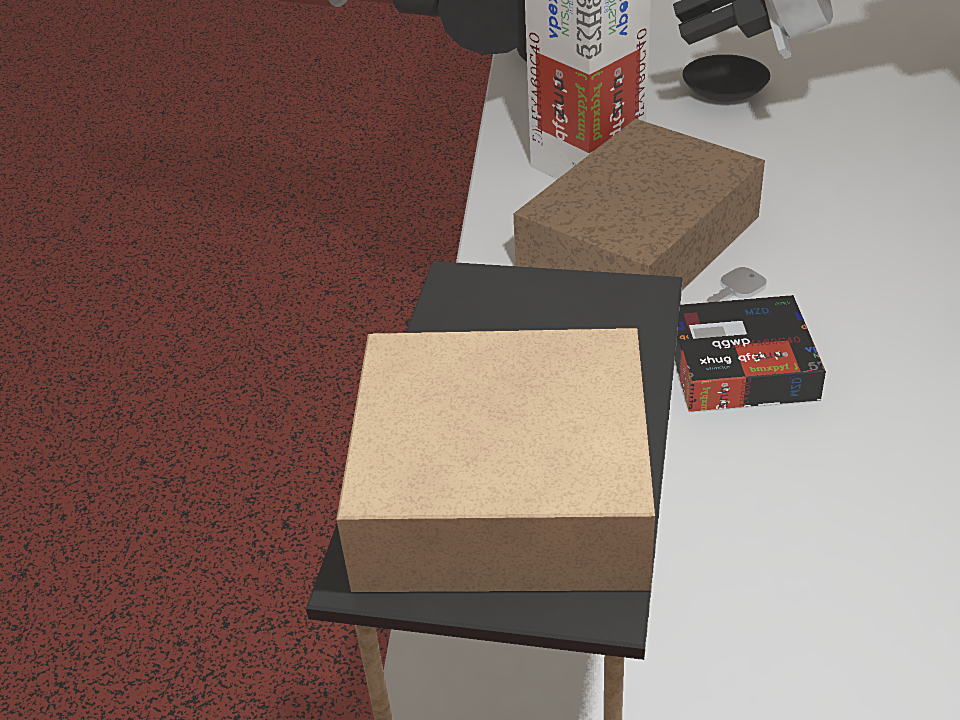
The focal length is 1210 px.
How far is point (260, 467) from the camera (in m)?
1.602
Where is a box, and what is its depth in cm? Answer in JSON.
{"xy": [642, 206], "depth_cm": 84.1}
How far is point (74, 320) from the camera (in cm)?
186.8
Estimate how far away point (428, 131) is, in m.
2.242
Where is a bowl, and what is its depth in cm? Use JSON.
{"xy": [726, 77], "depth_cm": 107.0}
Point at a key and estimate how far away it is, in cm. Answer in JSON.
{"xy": [739, 284], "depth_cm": 84.4}
